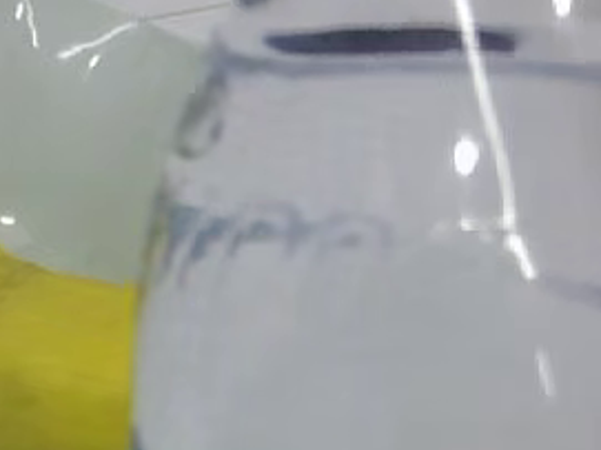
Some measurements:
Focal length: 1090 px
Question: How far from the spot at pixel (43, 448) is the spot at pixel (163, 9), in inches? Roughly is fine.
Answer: 10 inches

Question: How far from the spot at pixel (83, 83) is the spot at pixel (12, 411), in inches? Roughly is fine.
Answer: 5 inches

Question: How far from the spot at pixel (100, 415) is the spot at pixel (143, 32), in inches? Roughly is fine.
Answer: 5 inches

